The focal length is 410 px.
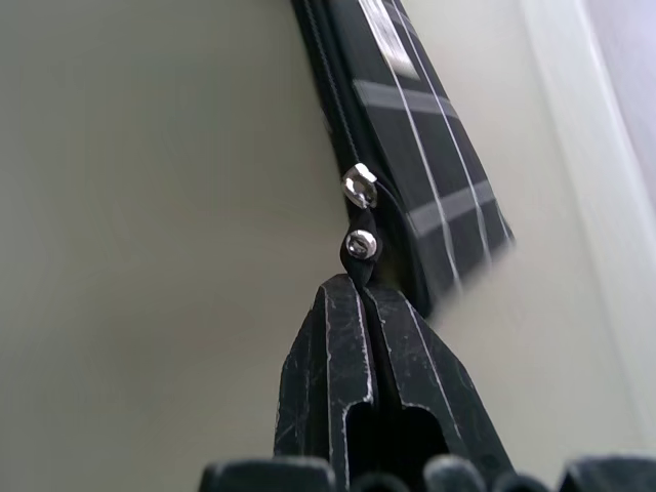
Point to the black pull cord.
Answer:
(361, 270)

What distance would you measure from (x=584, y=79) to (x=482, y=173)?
13.7 centimetres

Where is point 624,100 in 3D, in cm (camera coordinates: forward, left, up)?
(24.5, -18.4, 8.9)

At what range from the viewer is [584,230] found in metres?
0.221

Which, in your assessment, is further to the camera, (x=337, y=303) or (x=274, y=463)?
(x=337, y=303)

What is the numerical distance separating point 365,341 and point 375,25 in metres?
0.109

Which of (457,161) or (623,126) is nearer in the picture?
(457,161)

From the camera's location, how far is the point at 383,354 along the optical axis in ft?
0.214

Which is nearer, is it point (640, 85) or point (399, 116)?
point (399, 116)

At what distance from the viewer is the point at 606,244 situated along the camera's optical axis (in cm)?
22.3

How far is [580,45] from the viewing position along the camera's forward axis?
24.3cm

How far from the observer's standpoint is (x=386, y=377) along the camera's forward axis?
62mm

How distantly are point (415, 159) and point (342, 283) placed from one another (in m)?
0.051

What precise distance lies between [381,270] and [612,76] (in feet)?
0.810

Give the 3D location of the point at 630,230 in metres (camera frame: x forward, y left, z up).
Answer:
(0.230, -0.176, 0.009)

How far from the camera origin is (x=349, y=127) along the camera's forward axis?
103mm

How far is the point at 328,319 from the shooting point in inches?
2.82

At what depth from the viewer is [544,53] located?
23.5 cm
